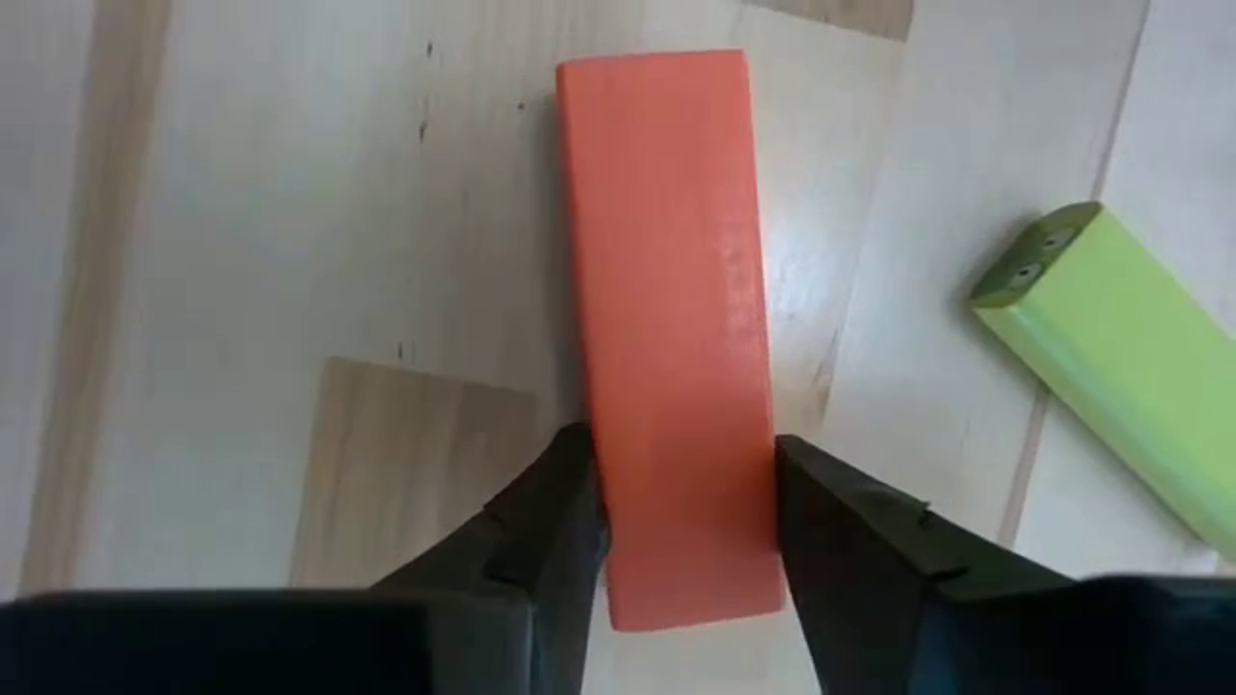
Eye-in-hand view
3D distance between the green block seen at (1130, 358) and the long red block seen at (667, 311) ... 78 millimetres
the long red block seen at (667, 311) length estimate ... 86 millimetres
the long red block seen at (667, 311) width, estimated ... 27 millimetres
